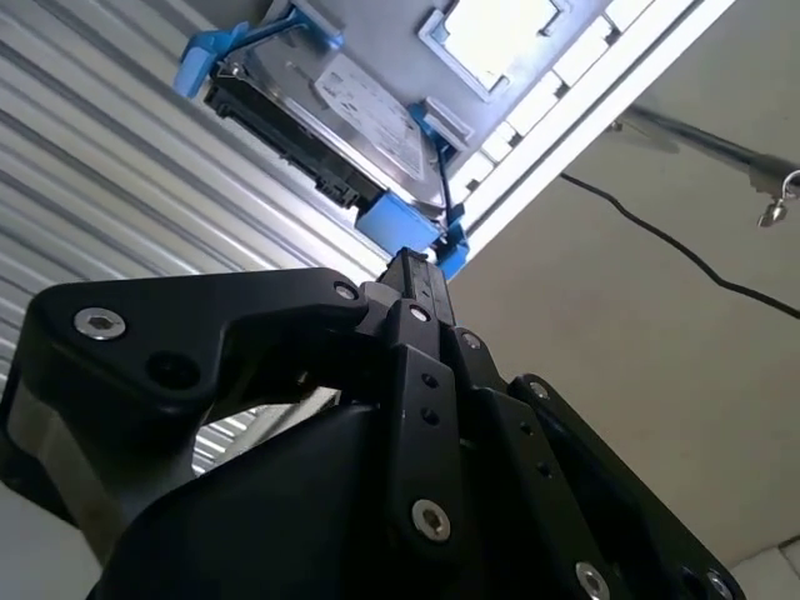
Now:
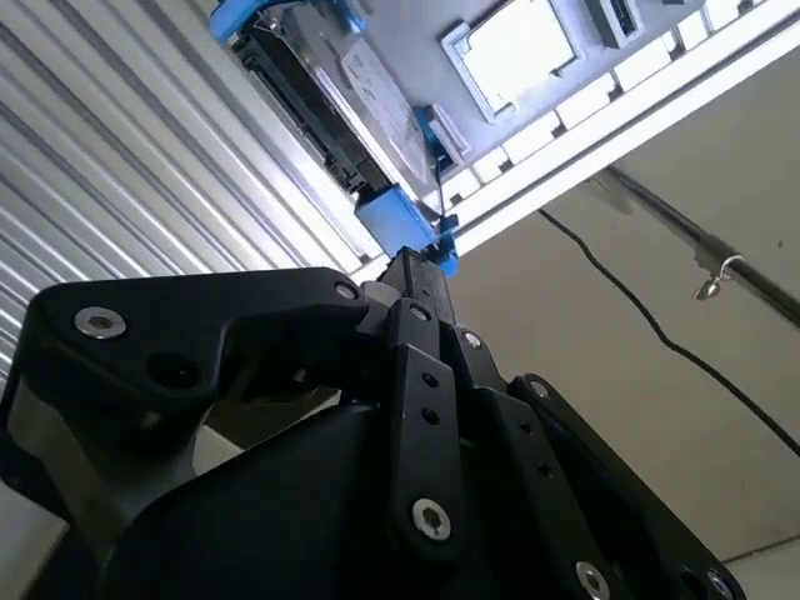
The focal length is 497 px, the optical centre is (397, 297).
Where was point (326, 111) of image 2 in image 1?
[304, 137]
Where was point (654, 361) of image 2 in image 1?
[739, 300]
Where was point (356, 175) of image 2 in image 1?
[348, 190]
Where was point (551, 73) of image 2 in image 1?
[538, 34]
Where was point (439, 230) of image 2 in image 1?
[446, 223]
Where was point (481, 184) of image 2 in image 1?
[494, 164]
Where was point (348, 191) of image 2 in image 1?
[344, 207]
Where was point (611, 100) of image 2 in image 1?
[610, 44]
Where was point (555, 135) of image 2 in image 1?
[559, 96]
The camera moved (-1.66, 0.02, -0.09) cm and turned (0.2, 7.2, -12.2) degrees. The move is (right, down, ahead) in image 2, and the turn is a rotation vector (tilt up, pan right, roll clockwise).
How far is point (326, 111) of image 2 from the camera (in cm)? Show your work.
In image 1: (304, 137)
Lens distortion: small
Without the rotation = (304, 137) rotated by (-0.2, -7.2, 12.2) degrees = (275, 111)
Shift in x = 275 − 326 = -51 px
Pixels from centre = 275 − 397 = -122 px
Depth = (focal length × move right − pixels from centre × move ahead) ÷ shift = (497 × (-1.66) − (-122) × (-0.09)) ÷ (-51) = (-825.02 − 10.98) ÷ (-51) = -836 ÷ (-51) = 16.4 cm
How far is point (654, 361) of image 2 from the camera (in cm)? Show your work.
In image 1: (739, 300)
Lens distortion: small
Without the rotation = (739, 300) rotated by (-0.2, -7.2, 12.2) degrees = (647, 362)
Shift in x = 647 − 654 = -7 px, too small to triangulate
Estimated depth ≈ 141.6 cm
